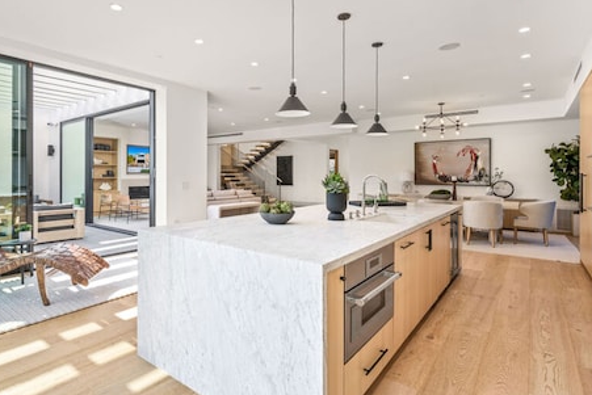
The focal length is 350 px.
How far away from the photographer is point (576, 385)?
2255mm

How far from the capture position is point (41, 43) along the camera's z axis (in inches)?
143

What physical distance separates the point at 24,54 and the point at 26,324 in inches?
125

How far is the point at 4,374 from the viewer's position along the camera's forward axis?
1974mm

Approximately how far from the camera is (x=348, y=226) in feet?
8.10

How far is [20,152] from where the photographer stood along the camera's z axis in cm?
385

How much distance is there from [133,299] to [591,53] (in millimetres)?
5537

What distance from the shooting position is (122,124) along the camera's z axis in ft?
31.7

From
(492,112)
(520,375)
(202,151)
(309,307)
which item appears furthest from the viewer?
(492,112)

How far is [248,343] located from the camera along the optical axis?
165 cm

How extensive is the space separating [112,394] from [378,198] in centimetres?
282

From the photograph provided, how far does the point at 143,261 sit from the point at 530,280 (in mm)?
4354

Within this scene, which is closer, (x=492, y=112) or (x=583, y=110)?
(x=583, y=110)

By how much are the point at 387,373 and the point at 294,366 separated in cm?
100

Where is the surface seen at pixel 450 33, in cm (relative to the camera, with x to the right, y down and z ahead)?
(165, -179, 391)

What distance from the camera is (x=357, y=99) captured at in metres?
7.10

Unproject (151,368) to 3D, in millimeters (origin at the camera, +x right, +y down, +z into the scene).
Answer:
(-916, 1066, 2129)

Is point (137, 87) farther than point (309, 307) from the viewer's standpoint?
Yes

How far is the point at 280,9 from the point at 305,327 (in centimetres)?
285

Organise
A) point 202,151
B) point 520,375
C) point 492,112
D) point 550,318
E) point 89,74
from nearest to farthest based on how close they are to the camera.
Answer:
point 520,375, point 550,318, point 89,74, point 202,151, point 492,112

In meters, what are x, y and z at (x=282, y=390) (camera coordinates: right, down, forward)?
(-0.07, 0.84, 1.56)

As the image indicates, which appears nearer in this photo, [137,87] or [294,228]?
[294,228]

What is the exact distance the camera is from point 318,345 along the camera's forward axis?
1441 millimetres
